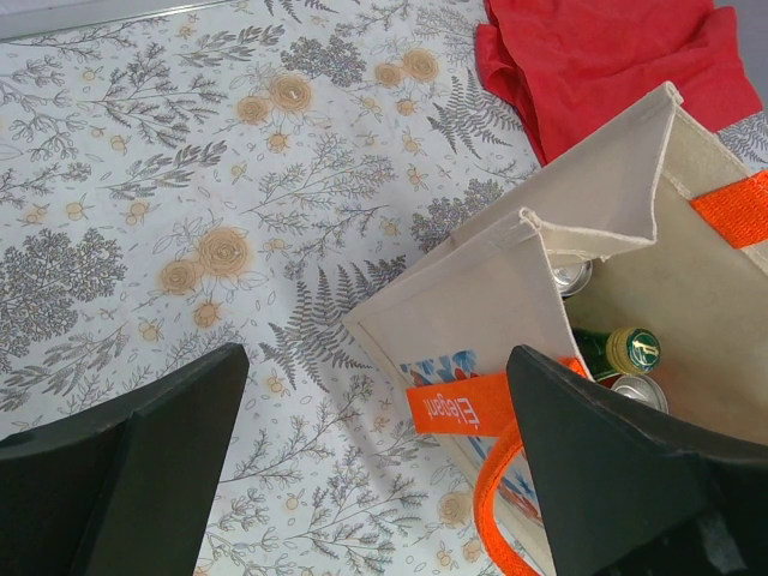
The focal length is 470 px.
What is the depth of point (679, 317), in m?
0.315
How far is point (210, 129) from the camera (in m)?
0.423
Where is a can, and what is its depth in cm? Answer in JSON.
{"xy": [641, 389], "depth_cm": 34.9}
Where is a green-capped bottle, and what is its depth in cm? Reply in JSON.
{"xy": [628, 351], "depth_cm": 26.6}
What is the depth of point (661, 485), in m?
0.068
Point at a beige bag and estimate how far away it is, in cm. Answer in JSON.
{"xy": [609, 203], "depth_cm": 23.1}
